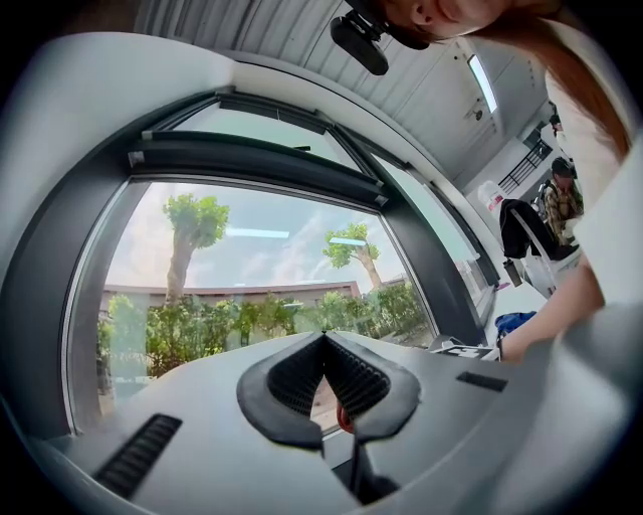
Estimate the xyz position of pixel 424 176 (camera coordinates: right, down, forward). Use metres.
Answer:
(1.930, -1.520, 2.382)

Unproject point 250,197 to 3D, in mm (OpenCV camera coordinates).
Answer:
(-204, -166, 390)

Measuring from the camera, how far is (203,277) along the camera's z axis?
265mm

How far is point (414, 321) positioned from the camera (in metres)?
0.433

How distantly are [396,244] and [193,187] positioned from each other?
0.695m

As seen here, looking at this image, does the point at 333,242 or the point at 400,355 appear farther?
the point at 333,242

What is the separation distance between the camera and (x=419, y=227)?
47.0 cm

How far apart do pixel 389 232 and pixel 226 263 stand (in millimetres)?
570

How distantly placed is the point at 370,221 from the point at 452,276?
357 mm

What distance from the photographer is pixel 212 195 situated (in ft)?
1.110

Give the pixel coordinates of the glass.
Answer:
(251, 271)

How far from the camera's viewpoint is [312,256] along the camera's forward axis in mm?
403

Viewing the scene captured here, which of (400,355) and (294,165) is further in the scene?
(294,165)

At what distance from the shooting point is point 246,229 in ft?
1.151

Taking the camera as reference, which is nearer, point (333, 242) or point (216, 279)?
point (216, 279)

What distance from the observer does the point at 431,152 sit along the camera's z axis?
7.205ft

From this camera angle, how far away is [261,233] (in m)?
0.365

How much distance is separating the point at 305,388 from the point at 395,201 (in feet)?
2.089
